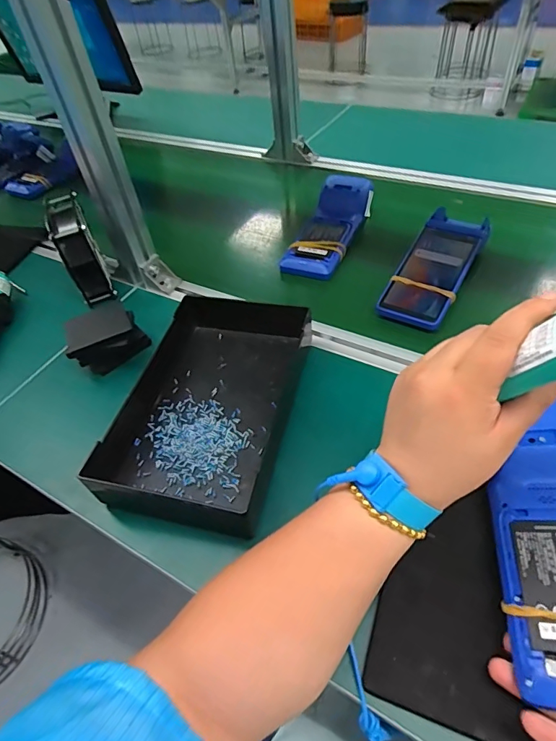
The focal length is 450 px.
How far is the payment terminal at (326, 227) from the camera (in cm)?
69.0
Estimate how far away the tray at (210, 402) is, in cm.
47.6
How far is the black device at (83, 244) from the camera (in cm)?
65.0
